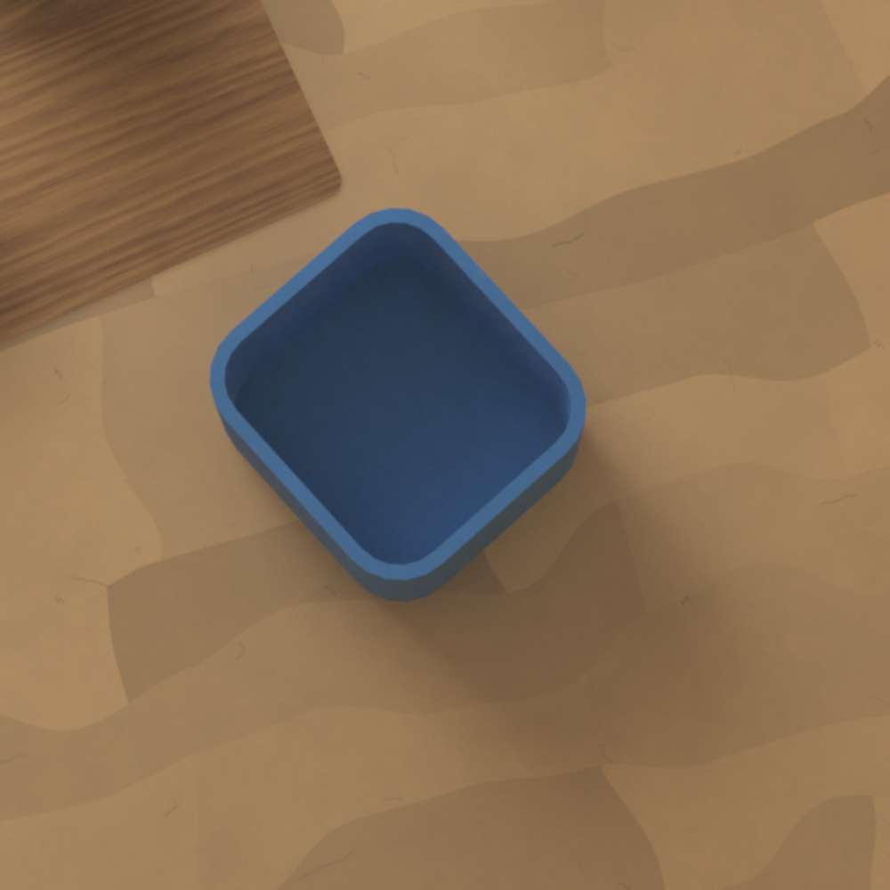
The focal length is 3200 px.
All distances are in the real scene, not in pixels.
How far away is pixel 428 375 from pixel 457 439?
0.03 metres

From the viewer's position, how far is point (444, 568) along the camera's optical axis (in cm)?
136.3

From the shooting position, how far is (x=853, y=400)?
1429mm

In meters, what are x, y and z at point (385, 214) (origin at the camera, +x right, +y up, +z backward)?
(-0.025, 0.098, -1.370)

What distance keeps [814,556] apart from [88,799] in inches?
13.26

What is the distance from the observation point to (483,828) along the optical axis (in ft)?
4.58

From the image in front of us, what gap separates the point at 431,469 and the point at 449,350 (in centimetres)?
5.5

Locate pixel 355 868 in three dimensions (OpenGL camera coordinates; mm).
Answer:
(-39, -184, -1394)

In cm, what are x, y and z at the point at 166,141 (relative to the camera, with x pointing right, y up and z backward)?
(-12.6, 13.7, -145.0)

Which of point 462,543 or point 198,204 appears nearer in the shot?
point 462,543

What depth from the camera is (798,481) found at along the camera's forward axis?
1.42 meters

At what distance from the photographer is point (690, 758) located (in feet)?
4.60

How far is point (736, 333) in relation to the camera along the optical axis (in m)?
1.44

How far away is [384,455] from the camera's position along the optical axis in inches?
55.99

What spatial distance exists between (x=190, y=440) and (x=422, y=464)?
104 mm

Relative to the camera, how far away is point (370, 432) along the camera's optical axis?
142.4 centimetres

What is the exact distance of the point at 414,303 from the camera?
143.4 centimetres

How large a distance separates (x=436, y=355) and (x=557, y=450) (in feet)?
0.34

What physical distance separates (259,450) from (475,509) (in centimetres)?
11.6
